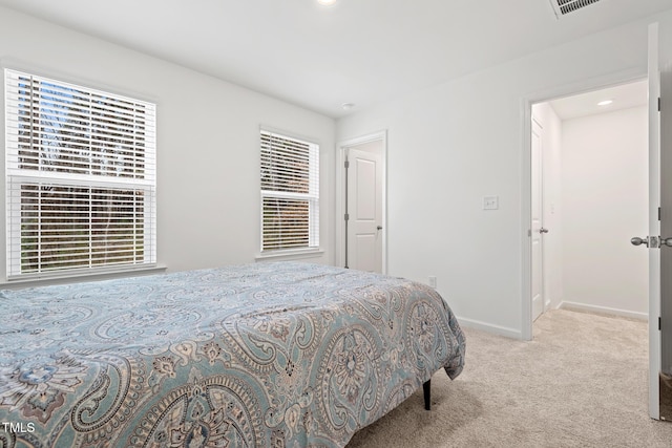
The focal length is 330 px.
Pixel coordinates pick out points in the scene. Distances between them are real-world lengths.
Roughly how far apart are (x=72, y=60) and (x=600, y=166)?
17.0 ft

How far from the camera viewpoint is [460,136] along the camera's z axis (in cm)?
323

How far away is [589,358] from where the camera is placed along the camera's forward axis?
2426mm

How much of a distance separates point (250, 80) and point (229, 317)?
9.16 ft

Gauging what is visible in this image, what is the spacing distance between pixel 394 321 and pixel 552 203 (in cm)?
332

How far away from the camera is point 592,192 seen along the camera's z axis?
12.6 ft

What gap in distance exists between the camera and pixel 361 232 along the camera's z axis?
4.67m

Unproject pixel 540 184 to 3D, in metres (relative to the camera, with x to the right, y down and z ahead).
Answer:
(2.17, -0.42, 3.49)

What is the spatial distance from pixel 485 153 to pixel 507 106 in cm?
43

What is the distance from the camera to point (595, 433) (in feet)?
5.07

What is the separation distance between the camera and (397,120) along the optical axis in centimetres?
373

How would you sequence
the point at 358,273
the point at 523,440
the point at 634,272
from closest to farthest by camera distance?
the point at 523,440 → the point at 358,273 → the point at 634,272

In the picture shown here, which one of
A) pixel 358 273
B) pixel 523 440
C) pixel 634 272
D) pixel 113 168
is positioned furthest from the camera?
pixel 634 272

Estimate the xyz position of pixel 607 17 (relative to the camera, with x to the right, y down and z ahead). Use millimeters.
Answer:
(1869, -1425, 2258)

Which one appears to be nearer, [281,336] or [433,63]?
[281,336]

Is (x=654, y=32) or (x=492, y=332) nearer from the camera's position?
(x=654, y=32)

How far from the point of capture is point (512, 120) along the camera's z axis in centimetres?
288

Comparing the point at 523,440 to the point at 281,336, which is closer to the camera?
the point at 281,336

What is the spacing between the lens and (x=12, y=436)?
2.00ft

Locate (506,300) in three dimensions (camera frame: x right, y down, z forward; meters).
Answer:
(1.53, 0.69, 2.93)

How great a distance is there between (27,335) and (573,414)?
237 centimetres

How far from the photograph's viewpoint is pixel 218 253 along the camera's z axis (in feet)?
10.6

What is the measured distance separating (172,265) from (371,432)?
2.20 meters
